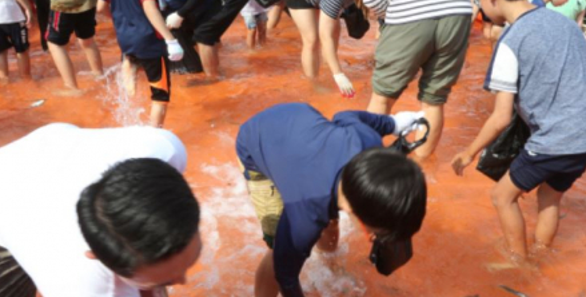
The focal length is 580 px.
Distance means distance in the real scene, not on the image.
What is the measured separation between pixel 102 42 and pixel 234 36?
5.24 feet

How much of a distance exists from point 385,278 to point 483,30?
5.03 meters

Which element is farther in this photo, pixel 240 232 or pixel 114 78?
pixel 114 78

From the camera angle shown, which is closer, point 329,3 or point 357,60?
point 329,3

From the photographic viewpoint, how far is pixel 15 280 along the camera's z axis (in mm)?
1924

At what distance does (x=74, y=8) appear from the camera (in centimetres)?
499

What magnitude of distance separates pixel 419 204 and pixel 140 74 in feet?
16.3

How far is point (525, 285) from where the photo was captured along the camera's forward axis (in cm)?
297

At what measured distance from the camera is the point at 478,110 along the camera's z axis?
16.5 ft

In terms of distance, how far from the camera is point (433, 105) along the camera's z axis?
3705 mm

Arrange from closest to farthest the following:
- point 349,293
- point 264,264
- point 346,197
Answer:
point 346,197 → point 264,264 → point 349,293

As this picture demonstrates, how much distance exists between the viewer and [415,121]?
252 cm

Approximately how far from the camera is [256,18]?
21.5 feet

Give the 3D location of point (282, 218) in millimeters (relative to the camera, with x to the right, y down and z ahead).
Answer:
(-36, 241, 2010)

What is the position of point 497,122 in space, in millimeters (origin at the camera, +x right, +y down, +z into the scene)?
(925, -118, 2627)

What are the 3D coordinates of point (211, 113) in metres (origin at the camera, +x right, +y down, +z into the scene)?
(-0.70, -0.31, 5.07)

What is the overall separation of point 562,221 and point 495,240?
51cm

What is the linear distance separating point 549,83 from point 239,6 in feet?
11.1

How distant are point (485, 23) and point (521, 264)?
4.59 m

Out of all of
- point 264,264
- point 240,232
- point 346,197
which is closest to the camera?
point 346,197

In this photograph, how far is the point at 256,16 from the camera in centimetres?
657

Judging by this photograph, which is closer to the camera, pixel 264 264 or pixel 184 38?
pixel 264 264

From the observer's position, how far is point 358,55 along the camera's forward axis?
258 inches
